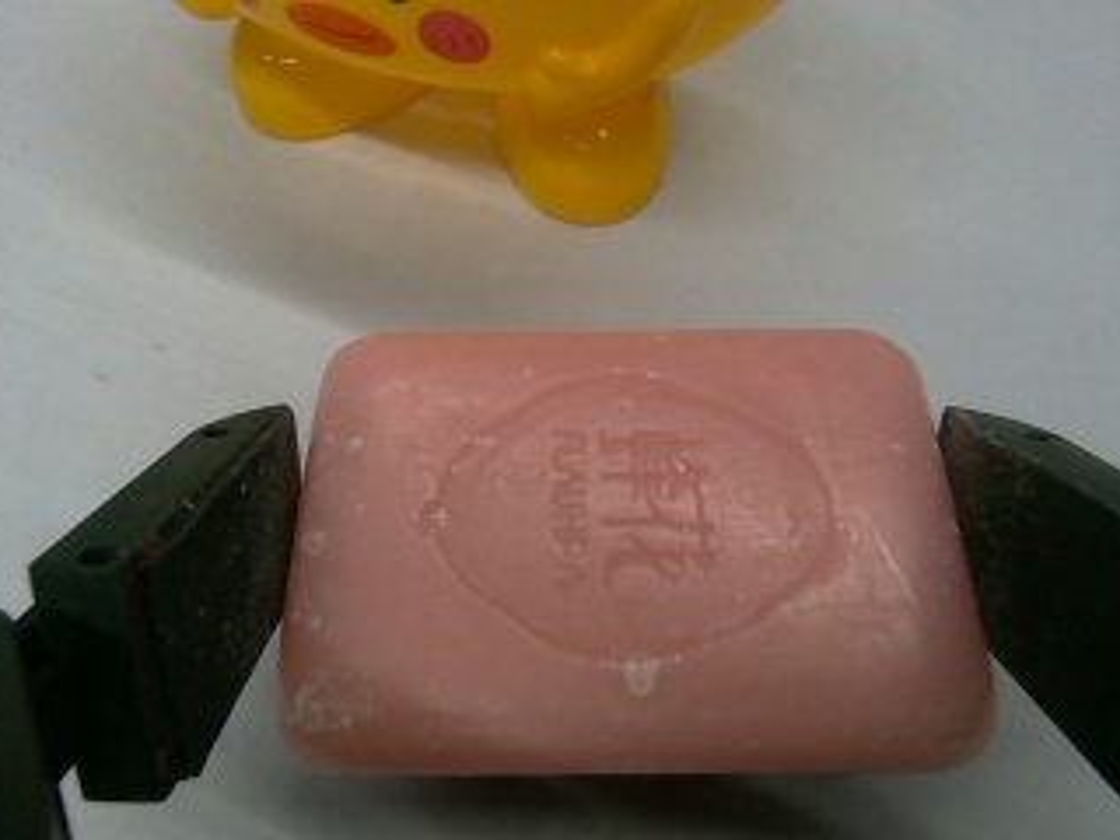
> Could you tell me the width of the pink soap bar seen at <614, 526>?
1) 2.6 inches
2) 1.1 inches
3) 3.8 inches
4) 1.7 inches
4)
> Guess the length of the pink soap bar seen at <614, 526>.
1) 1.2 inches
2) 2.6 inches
2)
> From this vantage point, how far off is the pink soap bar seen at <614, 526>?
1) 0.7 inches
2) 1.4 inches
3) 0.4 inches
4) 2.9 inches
4)
